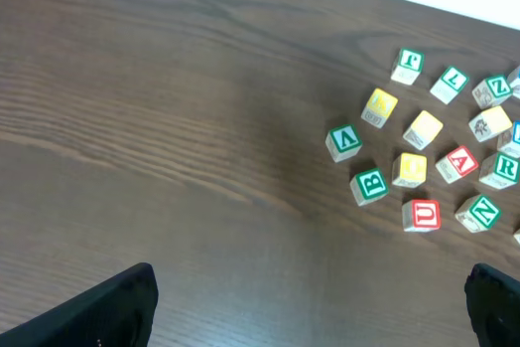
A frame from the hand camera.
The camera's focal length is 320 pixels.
Aligning the TCP with the letter blocks requires a shift to the right.
Only counting the approach direction, the letter blocks is forward of the fingertip plane by 26.3 centimetres.
